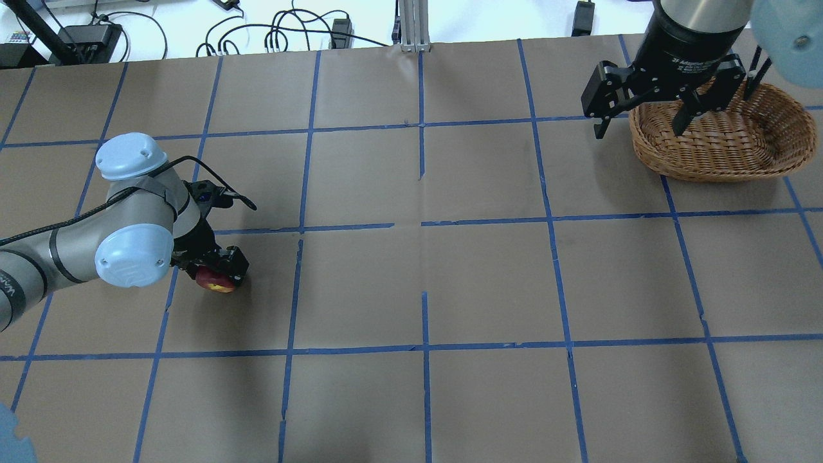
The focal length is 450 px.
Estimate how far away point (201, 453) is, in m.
0.74
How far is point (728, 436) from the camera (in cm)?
70.7
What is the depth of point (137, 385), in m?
0.79
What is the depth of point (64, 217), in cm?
94.1
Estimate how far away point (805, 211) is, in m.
0.85
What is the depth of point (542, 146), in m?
0.94
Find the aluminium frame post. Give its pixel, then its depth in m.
(414, 15), 0.974 m
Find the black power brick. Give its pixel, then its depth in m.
(583, 21), 1.154 m
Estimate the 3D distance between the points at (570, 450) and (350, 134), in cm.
73.2
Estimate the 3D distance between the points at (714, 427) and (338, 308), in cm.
64.8
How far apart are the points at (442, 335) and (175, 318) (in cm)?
49.4
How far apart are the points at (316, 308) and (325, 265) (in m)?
0.09
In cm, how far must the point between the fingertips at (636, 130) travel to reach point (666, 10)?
18.3
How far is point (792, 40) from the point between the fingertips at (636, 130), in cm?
30.7
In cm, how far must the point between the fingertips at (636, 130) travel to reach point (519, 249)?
35.2
